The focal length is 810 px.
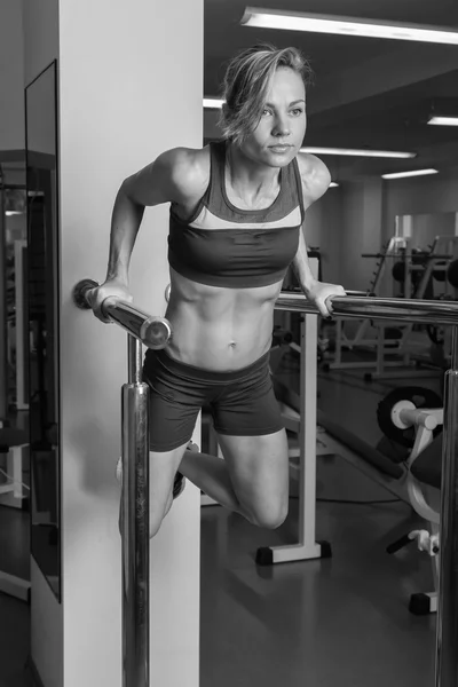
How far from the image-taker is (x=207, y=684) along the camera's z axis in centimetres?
276

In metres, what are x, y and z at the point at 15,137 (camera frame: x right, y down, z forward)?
(-1.56, -1.50, 5.95)

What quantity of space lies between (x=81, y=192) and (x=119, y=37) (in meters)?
0.43

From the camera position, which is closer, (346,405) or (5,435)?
(5,435)

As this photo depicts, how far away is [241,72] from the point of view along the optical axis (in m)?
1.58

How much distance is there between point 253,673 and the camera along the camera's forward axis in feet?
9.27

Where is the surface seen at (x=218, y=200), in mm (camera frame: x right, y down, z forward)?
(-22, -293, 1668)

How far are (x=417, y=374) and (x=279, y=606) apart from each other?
22.3ft

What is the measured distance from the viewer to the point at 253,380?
1896 mm

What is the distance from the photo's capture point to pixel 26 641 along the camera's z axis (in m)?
3.05

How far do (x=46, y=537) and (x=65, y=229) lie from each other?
970 millimetres

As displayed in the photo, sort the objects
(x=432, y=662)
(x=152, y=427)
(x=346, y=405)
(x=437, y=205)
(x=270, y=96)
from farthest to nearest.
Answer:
(x=437, y=205) → (x=346, y=405) → (x=432, y=662) → (x=152, y=427) → (x=270, y=96)

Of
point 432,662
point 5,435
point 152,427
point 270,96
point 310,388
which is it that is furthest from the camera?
point 5,435

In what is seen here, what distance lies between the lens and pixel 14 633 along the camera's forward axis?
312cm

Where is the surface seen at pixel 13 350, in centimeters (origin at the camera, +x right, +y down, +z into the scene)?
(-217, 7, 817)

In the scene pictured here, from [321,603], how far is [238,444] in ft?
5.86

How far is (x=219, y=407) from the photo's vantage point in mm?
1907

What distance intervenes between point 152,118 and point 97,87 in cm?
17

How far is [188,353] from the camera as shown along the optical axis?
1.79 metres

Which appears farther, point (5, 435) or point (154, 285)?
point (5, 435)

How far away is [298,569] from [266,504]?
2.04 metres

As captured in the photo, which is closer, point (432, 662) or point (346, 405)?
point (432, 662)

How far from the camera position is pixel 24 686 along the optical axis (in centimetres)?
272
